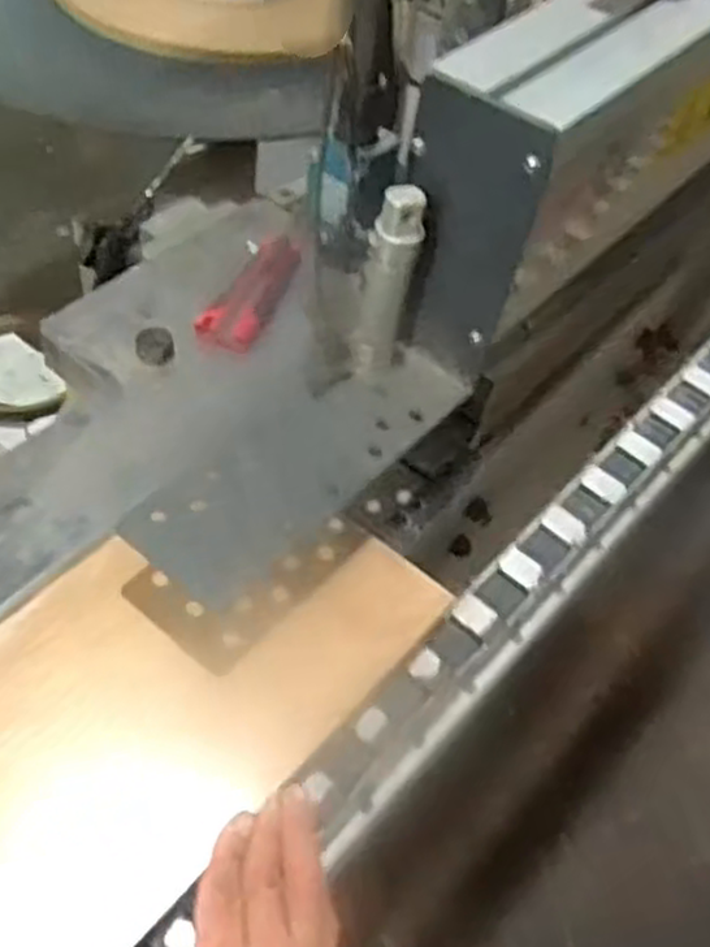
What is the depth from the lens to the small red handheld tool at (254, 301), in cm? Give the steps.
Edges: (295, 241), (206, 344)
Physical size across the line of sight: about 9.9 cm
Size in the image = sqrt((295 - 206)^2 + (344 - 241)^2) = 136 px
Focal length: about 940 px
Distance from the camera = focal length * physical size / size in the image = 940 * 9.9 / 136 = 68.4 cm
